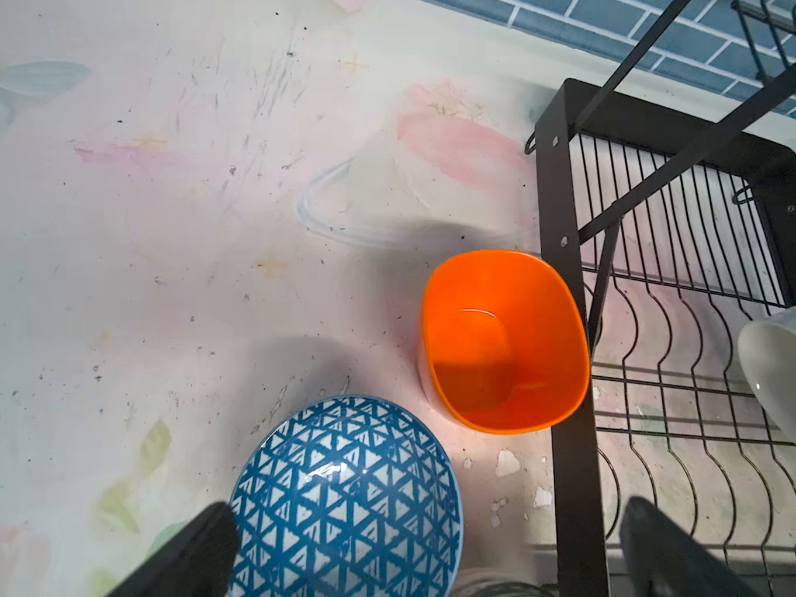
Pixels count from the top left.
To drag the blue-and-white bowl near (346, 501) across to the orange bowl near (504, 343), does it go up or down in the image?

Up

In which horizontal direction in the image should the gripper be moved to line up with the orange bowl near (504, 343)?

Right

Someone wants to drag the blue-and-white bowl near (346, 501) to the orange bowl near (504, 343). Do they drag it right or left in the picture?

Right

